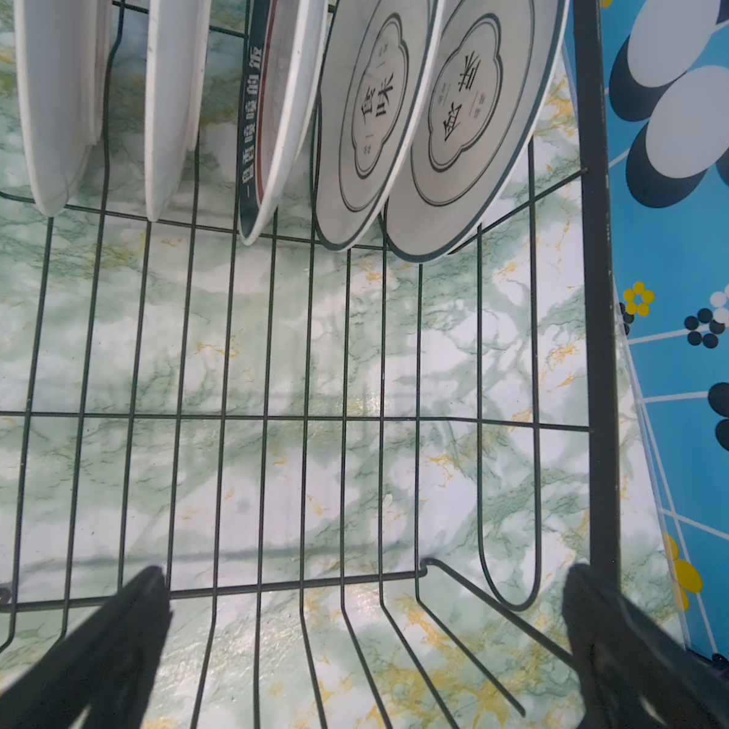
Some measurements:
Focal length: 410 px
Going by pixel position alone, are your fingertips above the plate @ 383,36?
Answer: no
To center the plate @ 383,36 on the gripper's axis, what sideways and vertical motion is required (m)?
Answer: right 0.012 and up 0.135
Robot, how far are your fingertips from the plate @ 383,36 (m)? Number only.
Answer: 0.252
